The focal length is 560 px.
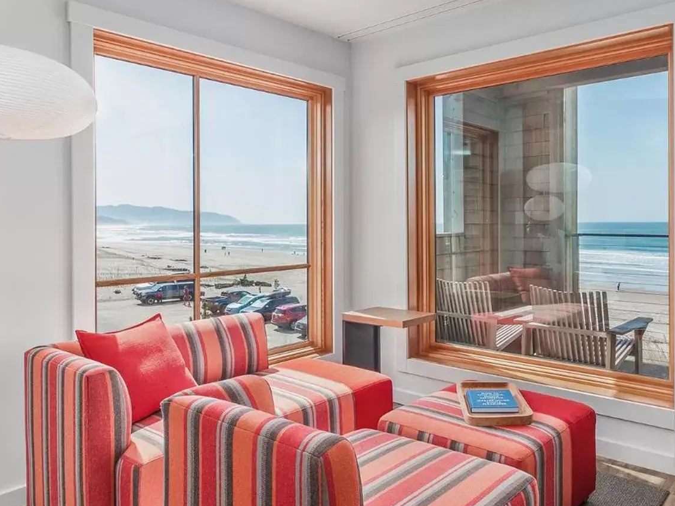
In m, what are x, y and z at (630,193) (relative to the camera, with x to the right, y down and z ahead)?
(1.61, -0.32, 2.87)

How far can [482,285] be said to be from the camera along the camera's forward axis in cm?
361

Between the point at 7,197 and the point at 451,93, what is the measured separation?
2.59 metres

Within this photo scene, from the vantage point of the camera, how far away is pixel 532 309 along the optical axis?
3349 mm

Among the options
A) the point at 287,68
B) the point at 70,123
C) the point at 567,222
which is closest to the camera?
the point at 70,123

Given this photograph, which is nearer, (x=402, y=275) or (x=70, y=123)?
(x=70, y=123)

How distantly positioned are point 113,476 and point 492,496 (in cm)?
136

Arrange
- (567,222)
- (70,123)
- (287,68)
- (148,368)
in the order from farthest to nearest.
1. (287,68)
2. (567,222)
3. (148,368)
4. (70,123)

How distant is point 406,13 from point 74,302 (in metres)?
2.53

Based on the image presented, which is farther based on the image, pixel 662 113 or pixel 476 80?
pixel 476 80

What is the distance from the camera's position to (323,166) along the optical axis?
4.08 metres

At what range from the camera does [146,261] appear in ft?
10.8

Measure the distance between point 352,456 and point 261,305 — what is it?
2.63 meters

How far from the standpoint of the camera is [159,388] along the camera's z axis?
8.26 feet

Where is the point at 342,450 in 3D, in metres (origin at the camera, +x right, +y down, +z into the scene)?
(0.02, 0.44, 1.27)

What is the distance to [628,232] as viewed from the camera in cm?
289

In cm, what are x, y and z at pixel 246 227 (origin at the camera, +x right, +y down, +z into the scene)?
(-58, -17, 376)

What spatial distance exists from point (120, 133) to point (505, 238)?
2304 millimetres

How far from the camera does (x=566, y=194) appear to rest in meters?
3.12

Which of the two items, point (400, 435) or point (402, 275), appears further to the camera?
point (402, 275)

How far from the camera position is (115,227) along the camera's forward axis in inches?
124

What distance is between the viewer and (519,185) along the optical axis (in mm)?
3331

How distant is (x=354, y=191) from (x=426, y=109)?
81cm
